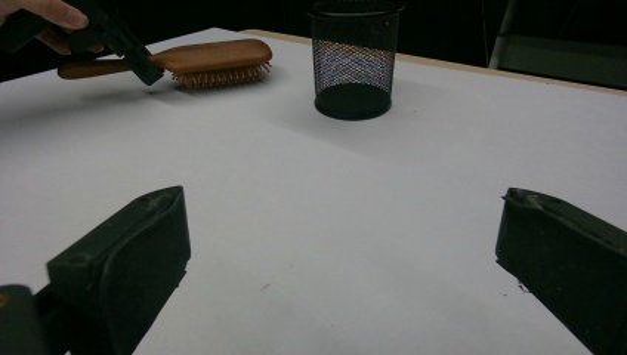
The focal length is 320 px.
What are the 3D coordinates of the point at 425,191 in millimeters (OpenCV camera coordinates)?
(81, 11, 232)

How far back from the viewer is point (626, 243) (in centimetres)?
6.3

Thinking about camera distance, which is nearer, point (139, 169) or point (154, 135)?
point (139, 169)

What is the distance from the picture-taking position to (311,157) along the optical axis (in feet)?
0.899

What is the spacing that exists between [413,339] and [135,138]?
29.7 centimetres

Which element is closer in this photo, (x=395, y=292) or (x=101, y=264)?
(x=101, y=264)

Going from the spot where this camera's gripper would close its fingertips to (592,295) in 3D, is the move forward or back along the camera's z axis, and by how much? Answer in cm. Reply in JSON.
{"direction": "back", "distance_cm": 4.5}

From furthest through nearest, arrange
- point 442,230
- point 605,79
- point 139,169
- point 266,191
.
point 605,79, point 139,169, point 266,191, point 442,230

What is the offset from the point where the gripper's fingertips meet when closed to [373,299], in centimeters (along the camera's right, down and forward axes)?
(2.3, 5.7, 5.5)

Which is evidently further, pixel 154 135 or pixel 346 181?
pixel 154 135

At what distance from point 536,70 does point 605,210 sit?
5.101ft

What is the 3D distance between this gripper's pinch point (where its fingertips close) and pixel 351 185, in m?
0.131

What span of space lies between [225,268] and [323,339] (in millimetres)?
70

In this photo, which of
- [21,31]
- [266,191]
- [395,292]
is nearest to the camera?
[395,292]

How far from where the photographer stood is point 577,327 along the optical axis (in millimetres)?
71

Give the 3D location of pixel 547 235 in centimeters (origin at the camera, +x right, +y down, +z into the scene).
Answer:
(5.5, 1.4, 7.5)

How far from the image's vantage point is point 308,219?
216 millimetres

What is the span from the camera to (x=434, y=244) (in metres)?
0.194

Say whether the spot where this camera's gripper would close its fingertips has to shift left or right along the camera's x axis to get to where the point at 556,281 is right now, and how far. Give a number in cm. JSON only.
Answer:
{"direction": "right", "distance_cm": 4.8}

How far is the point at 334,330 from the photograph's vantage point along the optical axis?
0.509 ft

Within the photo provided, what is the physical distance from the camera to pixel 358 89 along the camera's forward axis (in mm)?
303

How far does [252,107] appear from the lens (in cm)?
35.6

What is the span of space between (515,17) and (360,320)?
1705 mm

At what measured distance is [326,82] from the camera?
12.21 inches

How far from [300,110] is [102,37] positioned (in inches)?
8.36

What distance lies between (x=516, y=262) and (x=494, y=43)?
1.826 m

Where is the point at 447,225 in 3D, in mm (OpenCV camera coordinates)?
(86, 31, 205)
